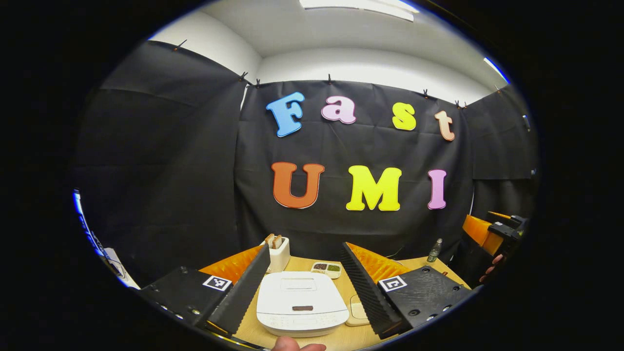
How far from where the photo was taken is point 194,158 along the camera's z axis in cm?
61.7

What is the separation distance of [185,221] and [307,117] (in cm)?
98.0

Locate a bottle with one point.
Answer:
[436,251]

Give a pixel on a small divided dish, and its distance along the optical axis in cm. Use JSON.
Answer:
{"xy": [326, 268], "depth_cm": 61.7}

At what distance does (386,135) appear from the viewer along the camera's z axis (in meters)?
0.872

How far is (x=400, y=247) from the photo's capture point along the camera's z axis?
78.0 cm

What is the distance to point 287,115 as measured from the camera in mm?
940

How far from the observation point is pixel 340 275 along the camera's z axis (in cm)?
57.5

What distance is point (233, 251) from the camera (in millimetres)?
818

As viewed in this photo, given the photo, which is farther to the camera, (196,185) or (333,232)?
(333,232)

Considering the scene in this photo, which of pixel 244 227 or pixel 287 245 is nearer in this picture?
pixel 287 245

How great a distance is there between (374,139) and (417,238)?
77.7 centimetres

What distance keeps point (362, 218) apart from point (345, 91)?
3.181 feet

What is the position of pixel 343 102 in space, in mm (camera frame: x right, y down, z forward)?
(221, -570, 923)

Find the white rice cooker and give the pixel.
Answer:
[302, 307]

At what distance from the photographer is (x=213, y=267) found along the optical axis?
0.074m

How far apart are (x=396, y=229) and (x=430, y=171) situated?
472 mm

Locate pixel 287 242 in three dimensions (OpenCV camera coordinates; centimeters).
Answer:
(-10.9, 34.7, 67.2)

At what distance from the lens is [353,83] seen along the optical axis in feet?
3.037
